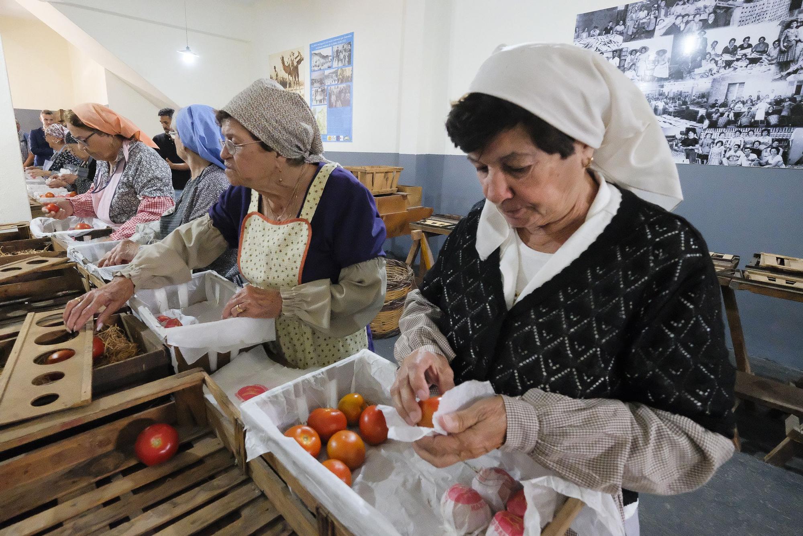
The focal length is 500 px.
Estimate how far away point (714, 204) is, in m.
2.599
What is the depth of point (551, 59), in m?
0.899
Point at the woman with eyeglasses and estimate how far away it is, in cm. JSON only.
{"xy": [275, 235], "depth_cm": 143.4}
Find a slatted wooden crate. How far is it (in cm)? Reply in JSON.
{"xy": [377, 176], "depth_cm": 311.1}
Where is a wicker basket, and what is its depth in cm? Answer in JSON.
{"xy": [392, 299], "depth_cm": 278.5}
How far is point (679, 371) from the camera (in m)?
0.888
